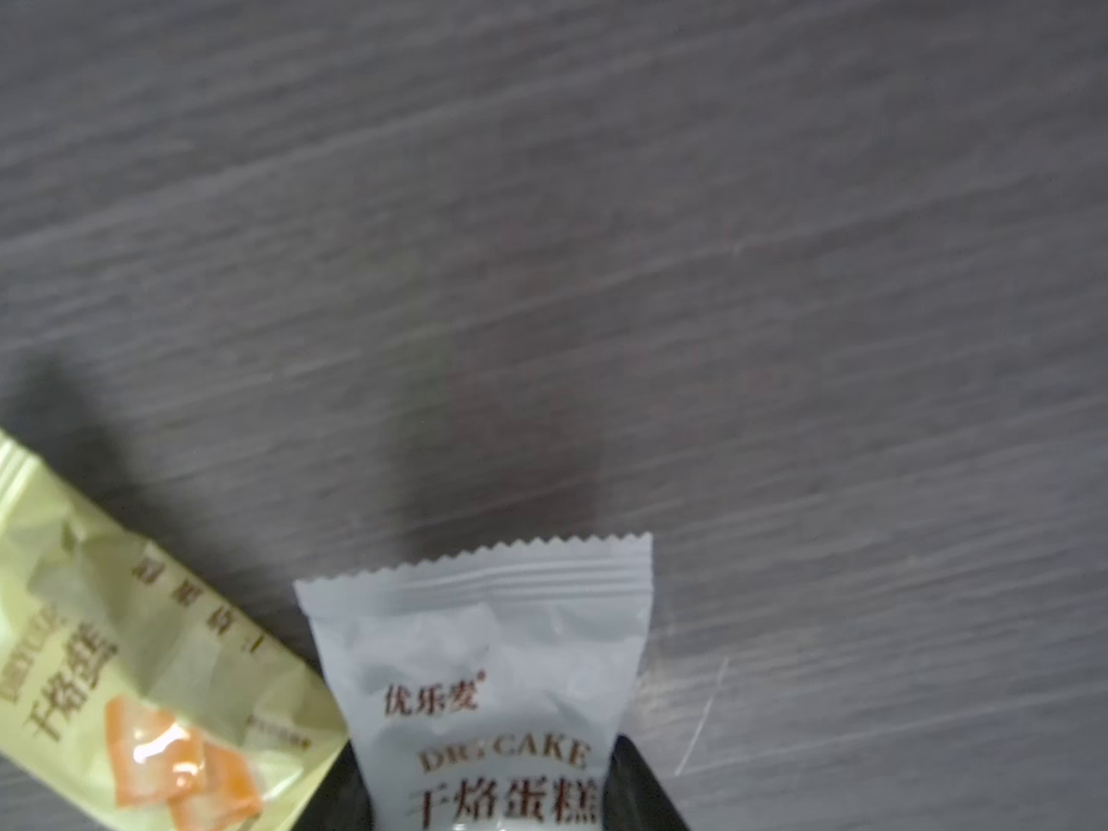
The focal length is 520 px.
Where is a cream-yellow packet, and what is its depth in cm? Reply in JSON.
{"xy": [35, 614], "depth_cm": 9.2}
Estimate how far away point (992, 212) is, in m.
0.087
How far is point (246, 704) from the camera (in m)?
0.097
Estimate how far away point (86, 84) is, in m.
0.084
